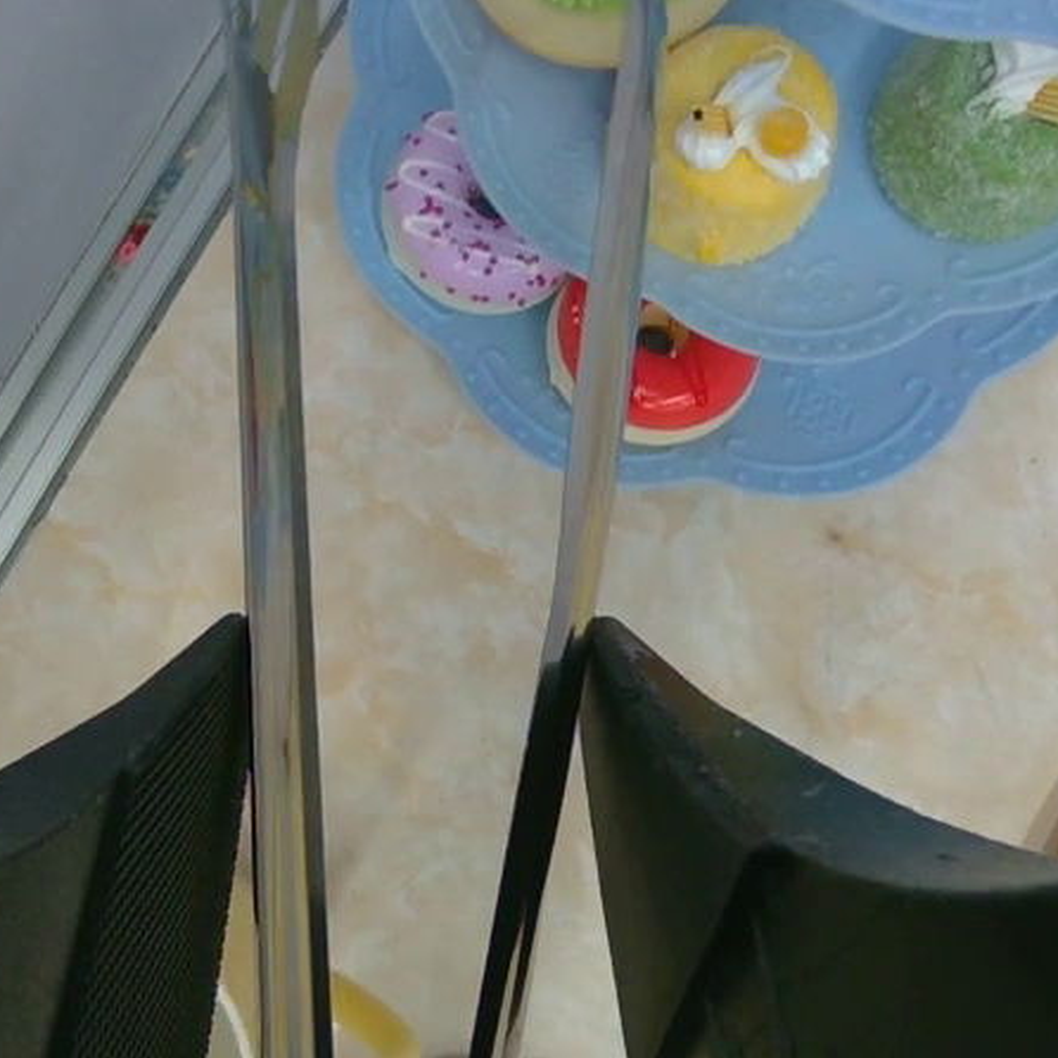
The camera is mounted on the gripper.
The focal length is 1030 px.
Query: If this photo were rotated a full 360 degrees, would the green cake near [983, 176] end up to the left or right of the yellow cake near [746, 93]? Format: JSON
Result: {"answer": "right"}
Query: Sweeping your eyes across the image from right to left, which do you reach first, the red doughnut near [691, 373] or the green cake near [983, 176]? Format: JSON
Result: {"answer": "the green cake"}
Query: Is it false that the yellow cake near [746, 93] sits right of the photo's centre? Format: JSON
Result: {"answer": "no"}
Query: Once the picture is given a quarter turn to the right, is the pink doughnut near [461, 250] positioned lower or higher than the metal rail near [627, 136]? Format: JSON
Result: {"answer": "higher"}
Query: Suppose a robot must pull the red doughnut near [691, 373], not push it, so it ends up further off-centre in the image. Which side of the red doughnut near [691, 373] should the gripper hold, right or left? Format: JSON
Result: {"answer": "right"}
